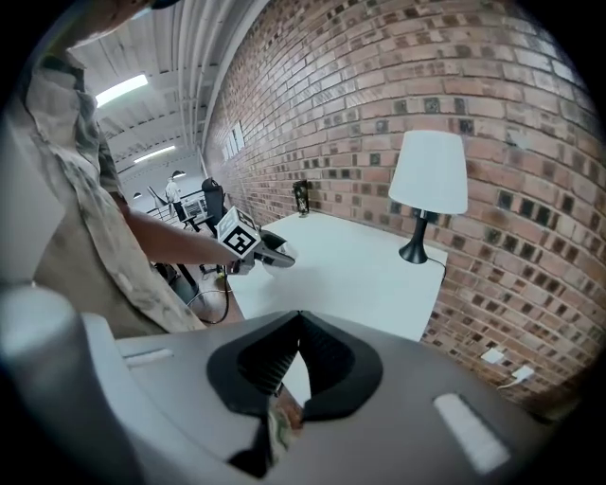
the point at (423, 200) camera depth	25.3 centimeters
depth at the point at (213, 170)	333.8 centimeters
the point at (254, 283) distance from lens	41.4 centimeters
depth to the point at (295, 273)	43.1 centimeters
the point at (313, 165) distance from viewpoint	72.5 centimeters
nearer item, the point at (413, 126) vs the point at (182, 200)	The point at (413, 126)
3D dist the point at (295, 273) to the point at (313, 165)	59.4 centimeters
